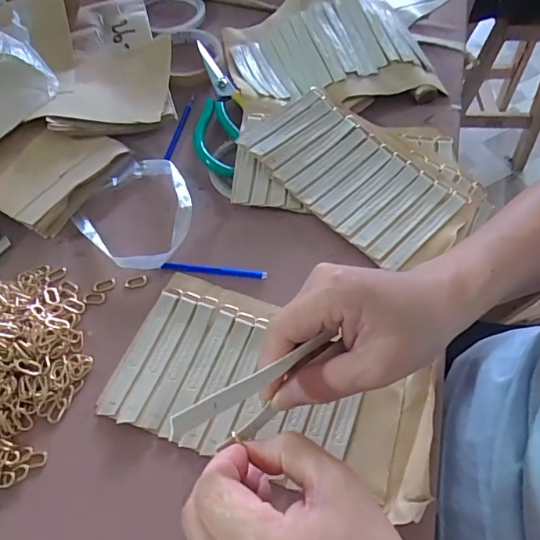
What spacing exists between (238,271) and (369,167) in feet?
0.529

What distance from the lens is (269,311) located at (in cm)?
36.9

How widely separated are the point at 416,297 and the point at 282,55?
36.4 centimetres

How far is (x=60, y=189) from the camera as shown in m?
0.425

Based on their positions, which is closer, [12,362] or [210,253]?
[12,362]

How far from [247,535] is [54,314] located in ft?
0.833

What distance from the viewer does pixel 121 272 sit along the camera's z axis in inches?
15.20

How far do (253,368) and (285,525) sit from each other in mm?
166

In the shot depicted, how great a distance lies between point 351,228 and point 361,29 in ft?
0.834

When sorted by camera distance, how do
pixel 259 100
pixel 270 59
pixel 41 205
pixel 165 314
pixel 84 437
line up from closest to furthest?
pixel 84 437 → pixel 165 314 → pixel 41 205 → pixel 259 100 → pixel 270 59

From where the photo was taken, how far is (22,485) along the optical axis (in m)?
0.307

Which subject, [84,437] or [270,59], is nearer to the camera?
[84,437]

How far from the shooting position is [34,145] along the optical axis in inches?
17.27

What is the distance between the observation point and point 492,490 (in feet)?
0.970

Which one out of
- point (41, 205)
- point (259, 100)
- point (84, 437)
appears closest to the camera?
point (84, 437)

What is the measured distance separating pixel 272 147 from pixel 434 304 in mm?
237

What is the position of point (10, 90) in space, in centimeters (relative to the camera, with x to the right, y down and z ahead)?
(-26.8, -18.6, 48.0)

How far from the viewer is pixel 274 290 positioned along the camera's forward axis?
37.9 centimetres

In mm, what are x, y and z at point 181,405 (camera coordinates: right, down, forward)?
(-63, 97, 332)

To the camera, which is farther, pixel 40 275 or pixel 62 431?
pixel 40 275

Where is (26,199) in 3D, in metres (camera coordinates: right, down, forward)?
(-0.219, -0.064, 0.418)

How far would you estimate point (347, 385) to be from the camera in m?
0.239

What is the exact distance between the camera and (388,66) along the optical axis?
480 millimetres
